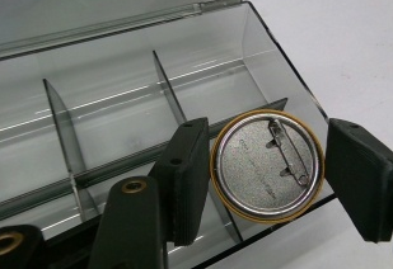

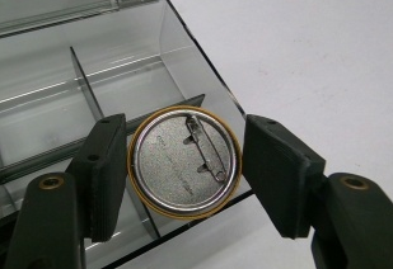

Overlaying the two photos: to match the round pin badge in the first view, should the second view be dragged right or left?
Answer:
right
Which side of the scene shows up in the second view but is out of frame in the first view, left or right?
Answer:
right
